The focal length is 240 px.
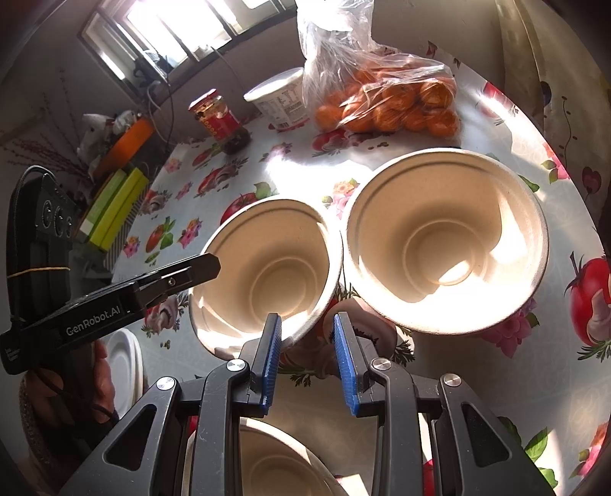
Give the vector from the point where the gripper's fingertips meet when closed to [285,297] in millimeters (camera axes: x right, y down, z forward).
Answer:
(-18, -5, 66)

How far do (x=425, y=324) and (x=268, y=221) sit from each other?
147mm

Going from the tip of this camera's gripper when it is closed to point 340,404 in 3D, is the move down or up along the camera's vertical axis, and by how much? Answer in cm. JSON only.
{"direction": "down", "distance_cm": 6.2}

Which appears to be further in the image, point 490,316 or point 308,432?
point 308,432

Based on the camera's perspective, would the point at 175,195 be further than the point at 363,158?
Yes

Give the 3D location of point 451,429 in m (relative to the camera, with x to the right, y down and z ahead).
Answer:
(0.042, 0.048, 0.044)

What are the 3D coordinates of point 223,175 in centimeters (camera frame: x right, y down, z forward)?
(-14.6, -15.2, 38.7)

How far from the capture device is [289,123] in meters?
0.36

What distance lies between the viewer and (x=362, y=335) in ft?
0.51

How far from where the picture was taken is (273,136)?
0.38 meters

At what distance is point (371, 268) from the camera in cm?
13.8

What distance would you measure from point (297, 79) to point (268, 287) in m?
0.32

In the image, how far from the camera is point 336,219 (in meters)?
0.22

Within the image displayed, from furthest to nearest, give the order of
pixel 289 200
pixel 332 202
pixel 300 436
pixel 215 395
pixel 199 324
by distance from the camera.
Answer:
1. pixel 332 202
2. pixel 289 200
3. pixel 199 324
4. pixel 300 436
5. pixel 215 395

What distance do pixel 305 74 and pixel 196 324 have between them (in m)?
0.32

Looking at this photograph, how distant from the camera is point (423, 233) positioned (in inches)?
6.44

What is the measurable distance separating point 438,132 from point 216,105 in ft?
1.19

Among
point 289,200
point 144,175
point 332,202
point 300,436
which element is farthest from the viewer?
point 144,175

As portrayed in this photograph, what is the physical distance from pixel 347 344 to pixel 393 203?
114 millimetres

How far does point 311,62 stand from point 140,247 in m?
0.48

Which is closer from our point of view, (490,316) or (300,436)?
(490,316)

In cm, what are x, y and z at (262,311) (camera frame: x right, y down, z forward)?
(-3.7, 4.5, 19.8)

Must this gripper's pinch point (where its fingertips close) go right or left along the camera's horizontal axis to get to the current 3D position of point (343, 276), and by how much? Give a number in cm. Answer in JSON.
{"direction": "right", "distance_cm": 3.0}

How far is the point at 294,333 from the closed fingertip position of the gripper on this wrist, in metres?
0.01

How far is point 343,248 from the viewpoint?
0.462 ft

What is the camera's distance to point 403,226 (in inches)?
6.54

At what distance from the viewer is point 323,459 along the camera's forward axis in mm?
118
